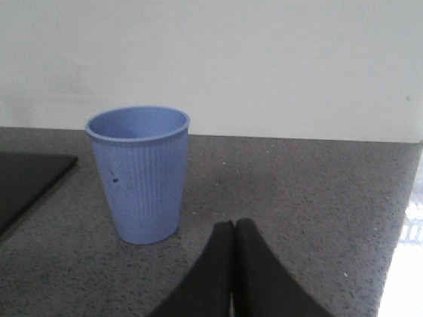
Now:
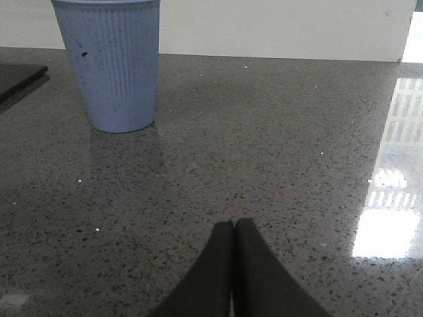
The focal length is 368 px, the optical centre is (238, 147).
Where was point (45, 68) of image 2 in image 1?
[76, 158]
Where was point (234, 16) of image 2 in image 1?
[256, 100]
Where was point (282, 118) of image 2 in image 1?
[304, 223]
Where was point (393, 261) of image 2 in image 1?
out of view
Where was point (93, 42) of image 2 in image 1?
[124, 171]
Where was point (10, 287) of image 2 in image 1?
out of view
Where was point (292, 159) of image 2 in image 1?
[315, 283]
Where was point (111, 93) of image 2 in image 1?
[139, 212]
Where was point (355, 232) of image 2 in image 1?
out of view
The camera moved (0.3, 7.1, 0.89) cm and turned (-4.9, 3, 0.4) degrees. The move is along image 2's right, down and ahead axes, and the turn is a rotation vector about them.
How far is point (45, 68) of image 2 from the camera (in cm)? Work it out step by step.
Match in image 1: (76, 158)
Lens distortion: small
With the camera's turn undone = (76, 158) rotated by (4.9, -3, -0.4) degrees = (52, 128)
Shift in y = 128 − 68 = 60 px
Pixels from centre = 128 − 147 = -19 px
Depth = (focal length × move down − pixels from centre × move ahead) ÷ shift = (368 × 7.1 − (-19) × 0.89) ÷ 60 = (2612.8 − (-16.91)) ÷ 60 = 2629.71 ÷ 60 = 43.8 cm
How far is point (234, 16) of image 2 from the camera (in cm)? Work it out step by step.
Match in image 1: (256, 100)
Lens distortion: small
With the camera's turn undone = (256, 100) rotated by (4.9, -3, -0.4) degrees = (236, 68)
Shift in y = 68 − 16 = 52 px
Pixels from centre = 68 − 147 = -79 px
Depth = (focal length × move down − pixels from centre × move ahead) ÷ shift = (368 × 7.1 − (-79) × 0.89) ÷ 52 = (2612.8 − (-70.31)) ÷ 52 = 2683.11 ÷ 52 = 51.6 cm
